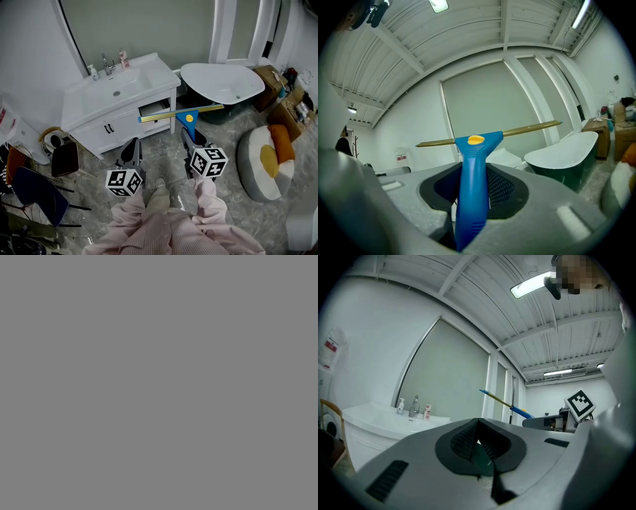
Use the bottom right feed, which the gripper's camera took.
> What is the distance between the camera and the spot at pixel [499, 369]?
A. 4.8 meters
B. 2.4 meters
B. 2.4 meters
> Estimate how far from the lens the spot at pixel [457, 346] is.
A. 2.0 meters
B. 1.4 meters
B. 1.4 meters
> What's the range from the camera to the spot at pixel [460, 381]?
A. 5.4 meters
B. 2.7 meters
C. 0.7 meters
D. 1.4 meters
D. 1.4 meters
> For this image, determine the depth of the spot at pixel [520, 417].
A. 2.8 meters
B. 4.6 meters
A. 2.8 meters
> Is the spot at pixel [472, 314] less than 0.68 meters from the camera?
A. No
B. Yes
A. No
